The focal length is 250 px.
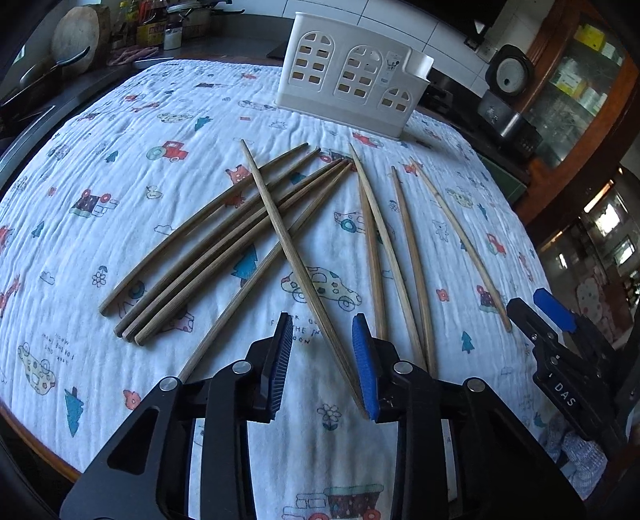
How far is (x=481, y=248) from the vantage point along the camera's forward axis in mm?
241

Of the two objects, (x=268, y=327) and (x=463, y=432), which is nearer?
(x=463, y=432)

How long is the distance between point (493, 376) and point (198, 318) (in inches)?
8.85

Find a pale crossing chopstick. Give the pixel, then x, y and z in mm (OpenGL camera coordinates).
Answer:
[296,260], at (-16, -1, -150)

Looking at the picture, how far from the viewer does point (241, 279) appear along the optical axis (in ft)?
0.473

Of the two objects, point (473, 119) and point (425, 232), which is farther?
point (473, 119)

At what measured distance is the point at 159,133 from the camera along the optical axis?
0.651 ft

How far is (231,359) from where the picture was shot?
0.385 feet

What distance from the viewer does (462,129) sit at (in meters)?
0.649

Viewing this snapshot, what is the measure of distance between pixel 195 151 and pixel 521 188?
1.127 m

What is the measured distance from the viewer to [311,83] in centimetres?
25.8

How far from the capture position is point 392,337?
15.1 cm

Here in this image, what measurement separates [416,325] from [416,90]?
29.5 cm

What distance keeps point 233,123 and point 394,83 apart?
20.6 centimetres

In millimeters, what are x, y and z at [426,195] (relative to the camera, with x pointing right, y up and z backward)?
(118, 72, -257)

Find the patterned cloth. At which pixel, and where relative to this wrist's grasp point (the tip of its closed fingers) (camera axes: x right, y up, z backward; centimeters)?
(159, 132), offset (-17.7, 17.2, -6.8)

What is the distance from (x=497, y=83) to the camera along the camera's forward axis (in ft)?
2.277

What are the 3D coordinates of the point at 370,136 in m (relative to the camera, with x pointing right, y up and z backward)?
(0.065, 0.168, -0.306)

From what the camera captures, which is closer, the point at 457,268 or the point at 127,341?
the point at 127,341
